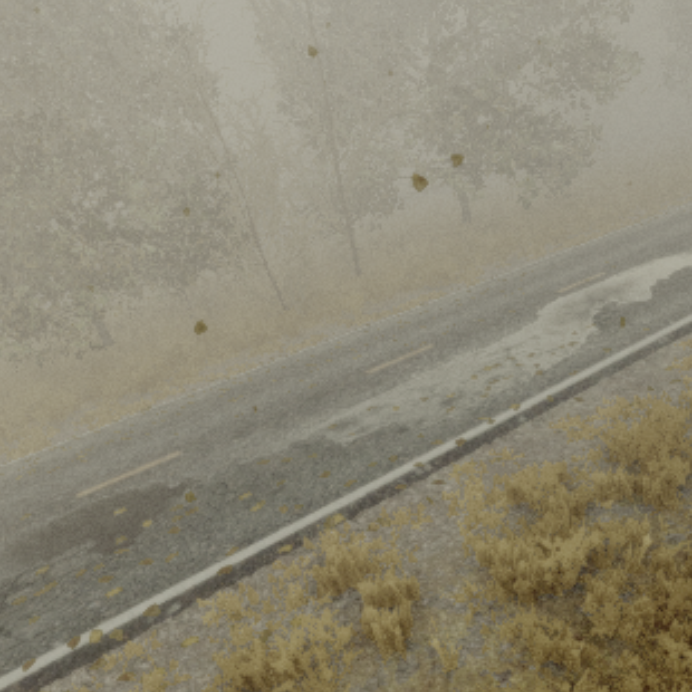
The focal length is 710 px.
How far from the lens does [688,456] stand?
7.35m

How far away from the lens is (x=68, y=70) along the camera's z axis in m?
21.7

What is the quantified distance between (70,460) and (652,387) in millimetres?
9113

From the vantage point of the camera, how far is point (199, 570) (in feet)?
24.4

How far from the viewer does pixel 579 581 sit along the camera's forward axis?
570 cm

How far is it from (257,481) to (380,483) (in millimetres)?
1742

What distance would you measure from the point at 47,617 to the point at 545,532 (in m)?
5.01

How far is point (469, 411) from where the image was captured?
981 centimetres

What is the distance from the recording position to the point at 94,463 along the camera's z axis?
1153 cm

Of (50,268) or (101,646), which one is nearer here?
(101,646)

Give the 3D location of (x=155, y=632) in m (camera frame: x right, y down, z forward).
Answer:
(-1.77, 2.71, 6.61)

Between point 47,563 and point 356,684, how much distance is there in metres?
4.63

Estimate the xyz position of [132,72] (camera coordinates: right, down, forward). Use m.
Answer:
(-5.20, -6.65, 20.63)

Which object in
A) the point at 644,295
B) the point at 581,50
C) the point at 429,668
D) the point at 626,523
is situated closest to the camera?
the point at 429,668

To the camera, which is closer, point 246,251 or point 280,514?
point 280,514

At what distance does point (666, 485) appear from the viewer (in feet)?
21.2

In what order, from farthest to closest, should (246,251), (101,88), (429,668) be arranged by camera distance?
(101,88) → (246,251) → (429,668)

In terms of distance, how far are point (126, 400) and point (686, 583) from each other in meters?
13.4

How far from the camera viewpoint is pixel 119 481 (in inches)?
409

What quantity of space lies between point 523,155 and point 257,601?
21.3m

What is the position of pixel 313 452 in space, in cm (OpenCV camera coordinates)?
(-41, 149, 970)

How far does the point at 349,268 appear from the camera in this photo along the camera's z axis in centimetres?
2587

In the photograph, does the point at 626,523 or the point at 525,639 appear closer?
the point at 525,639
